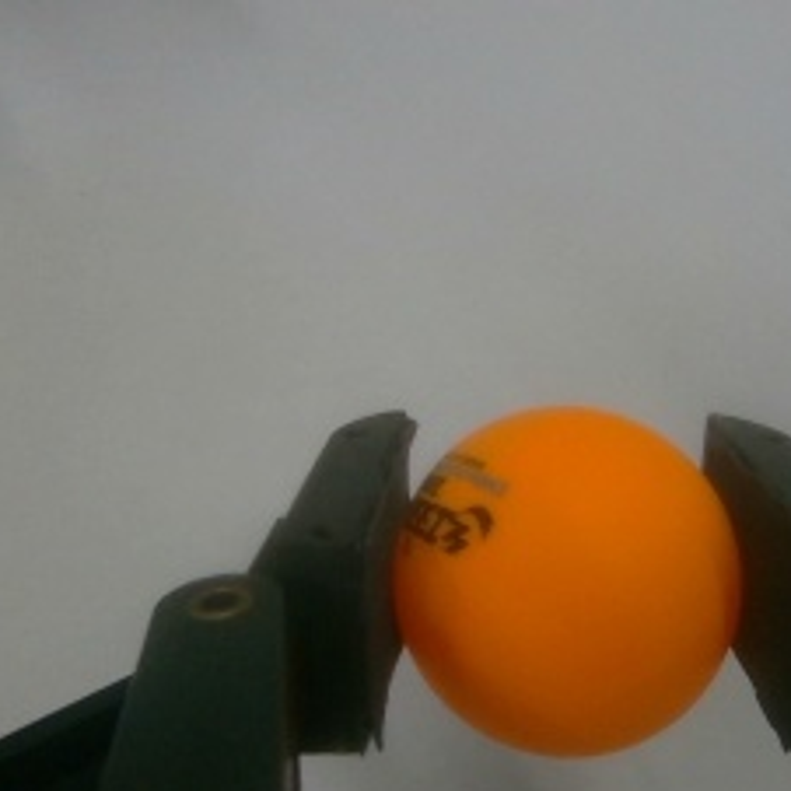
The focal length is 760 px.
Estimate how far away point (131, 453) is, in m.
0.18
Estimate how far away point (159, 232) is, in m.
0.22
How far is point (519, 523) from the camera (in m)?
0.08
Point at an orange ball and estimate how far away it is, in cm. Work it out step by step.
Pixel: (565, 561)
Endpoints: (568, 407), (568, 754)
Apparent size = 754 - 407 = 347 px
Actual size ≈ 3.7 cm
Distance = focal length * actual size / apparent size = 760 * 3.7 / 347 = 8.1 cm
